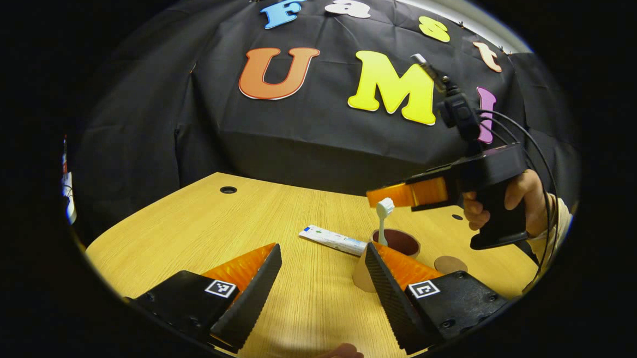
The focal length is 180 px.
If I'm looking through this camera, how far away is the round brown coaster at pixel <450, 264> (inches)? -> Approx. 9.8 inches
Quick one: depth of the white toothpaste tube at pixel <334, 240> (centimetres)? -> Approx. 31.1 centimetres
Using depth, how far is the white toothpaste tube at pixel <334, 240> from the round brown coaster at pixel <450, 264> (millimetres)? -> Approx. 268 millimetres
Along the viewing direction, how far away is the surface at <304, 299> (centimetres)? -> Approx. 17.5 centimetres
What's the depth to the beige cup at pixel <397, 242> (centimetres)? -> Approx. 22.9 centimetres
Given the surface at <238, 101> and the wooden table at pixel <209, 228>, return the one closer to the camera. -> The wooden table at pixel <209, 228>
